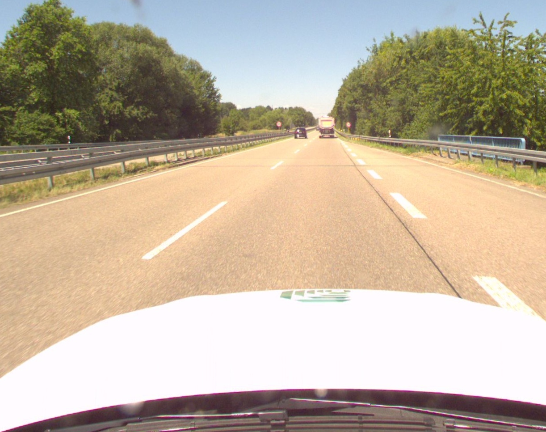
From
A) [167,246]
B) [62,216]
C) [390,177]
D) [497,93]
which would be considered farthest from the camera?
[497,93]

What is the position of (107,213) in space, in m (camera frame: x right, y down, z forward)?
(-3.01, -0.10, 8.45)

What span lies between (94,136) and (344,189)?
44.5 metres

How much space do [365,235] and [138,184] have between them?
28.5ft

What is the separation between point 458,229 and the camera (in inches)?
260

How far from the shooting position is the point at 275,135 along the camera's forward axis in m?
60.6

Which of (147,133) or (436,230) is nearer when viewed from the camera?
(436,230)

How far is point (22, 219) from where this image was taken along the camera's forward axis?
8.24 m

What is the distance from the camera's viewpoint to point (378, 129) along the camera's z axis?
41007 millimetres

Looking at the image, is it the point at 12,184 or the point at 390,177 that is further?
the point at 390,177

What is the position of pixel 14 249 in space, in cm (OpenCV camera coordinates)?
(-332, 37, 614)

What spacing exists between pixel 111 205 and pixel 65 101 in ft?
112

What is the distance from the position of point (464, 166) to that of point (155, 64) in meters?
49.3

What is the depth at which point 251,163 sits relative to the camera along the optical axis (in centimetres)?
2029

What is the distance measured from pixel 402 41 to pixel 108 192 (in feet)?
106

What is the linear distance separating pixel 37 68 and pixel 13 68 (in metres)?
1.61

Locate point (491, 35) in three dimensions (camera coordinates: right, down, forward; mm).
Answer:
(12806, -10254, 22897)

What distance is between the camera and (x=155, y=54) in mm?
53850

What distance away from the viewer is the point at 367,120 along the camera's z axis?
4835cm

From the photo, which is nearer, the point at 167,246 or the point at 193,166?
the point at 167,246

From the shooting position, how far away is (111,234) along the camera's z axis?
686cm

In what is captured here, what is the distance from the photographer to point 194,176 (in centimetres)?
1482

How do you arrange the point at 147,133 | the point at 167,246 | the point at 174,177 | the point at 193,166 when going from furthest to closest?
the point at 147,133, the point at 193,166, the point at 174,177, the point at 167,246
